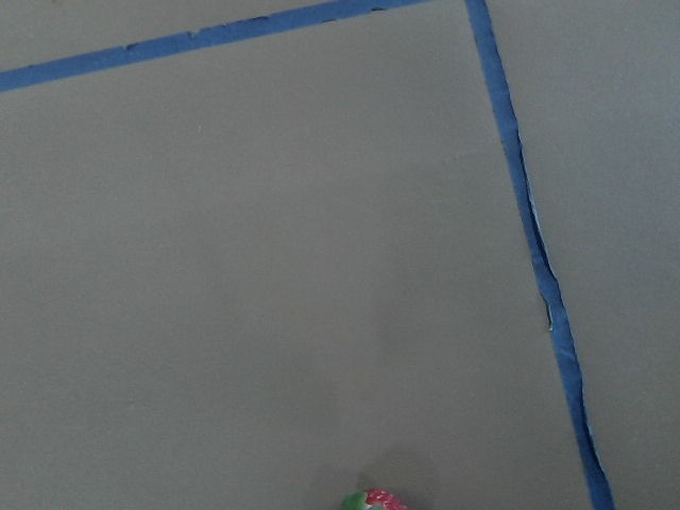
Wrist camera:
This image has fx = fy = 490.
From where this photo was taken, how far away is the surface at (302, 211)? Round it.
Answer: 23 centimeters
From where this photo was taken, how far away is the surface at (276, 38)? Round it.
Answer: 23 centimeters
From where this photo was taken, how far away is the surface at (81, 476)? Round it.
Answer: 22 centimeters
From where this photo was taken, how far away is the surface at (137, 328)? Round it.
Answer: 22 centimeters
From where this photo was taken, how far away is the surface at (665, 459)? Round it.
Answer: 22 centimeters
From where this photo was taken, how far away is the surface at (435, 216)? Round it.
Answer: 23 centimeters
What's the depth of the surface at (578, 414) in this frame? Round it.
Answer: 22 centimeters
